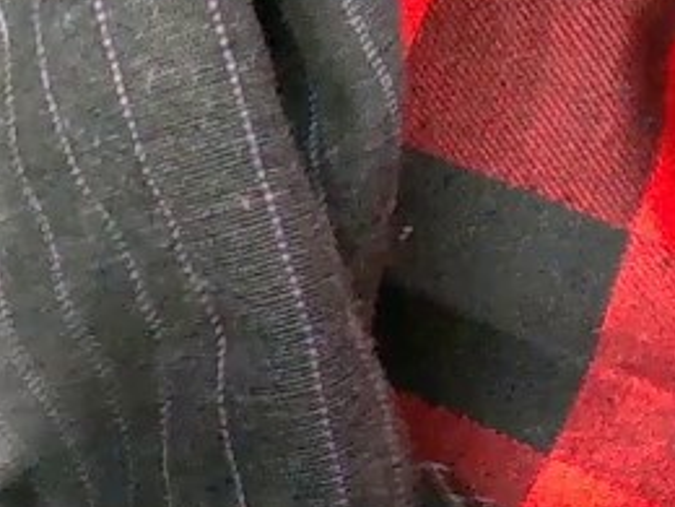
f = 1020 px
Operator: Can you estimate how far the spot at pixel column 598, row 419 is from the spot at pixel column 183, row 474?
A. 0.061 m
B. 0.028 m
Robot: A.
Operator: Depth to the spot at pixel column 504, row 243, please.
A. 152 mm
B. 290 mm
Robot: A.
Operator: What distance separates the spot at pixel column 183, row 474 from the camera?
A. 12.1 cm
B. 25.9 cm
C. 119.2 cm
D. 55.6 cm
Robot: A.
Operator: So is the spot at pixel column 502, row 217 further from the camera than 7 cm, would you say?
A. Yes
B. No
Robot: A.
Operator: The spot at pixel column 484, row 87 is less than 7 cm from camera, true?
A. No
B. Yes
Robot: A.
